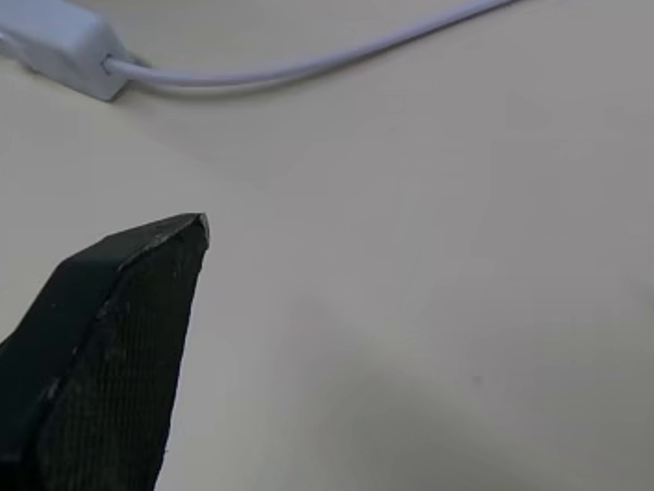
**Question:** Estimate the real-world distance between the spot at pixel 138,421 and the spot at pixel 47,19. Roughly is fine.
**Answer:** 14 centimetres

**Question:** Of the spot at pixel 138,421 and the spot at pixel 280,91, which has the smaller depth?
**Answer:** the spot at pixel 138,421

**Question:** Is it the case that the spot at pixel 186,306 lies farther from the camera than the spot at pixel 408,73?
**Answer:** no

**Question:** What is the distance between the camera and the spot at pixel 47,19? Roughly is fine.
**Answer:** 19 centimetres

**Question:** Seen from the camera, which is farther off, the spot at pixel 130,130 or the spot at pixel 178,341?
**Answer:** the spot at pixel 130,130

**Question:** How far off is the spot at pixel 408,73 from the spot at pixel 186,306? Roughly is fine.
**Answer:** 11 centimetres

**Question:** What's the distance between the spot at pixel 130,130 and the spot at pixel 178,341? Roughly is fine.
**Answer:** 11 centimetres

